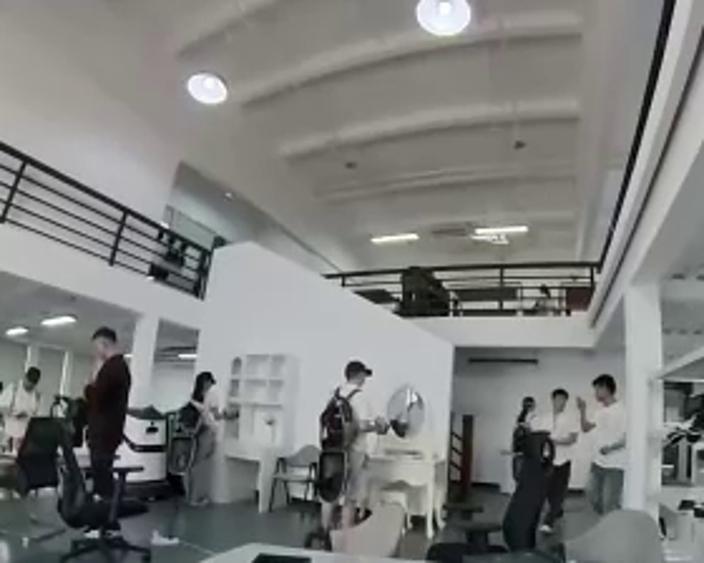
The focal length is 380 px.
Q1. Give me the direct distance from the point at (345,139) to the point at (222,415). Measure in metres.
A1. 5.19

Q2. Determine whether the point at (345,139) is positioned farther from the camera than the point at (222,415). (Y/N)
A2. Y.

Q3. What's the range from the camera to the point at (509,134)? Measure in metres.
A3. 6.35

Q4. Seen from the camera, which is farther off, the point at (116,272) or the point at (318,519)?
A4. point at (116,272)

Q5. Need the farther of the point at (592,69) and the point at (345,149) from the camera.
A5. point at (345,149)

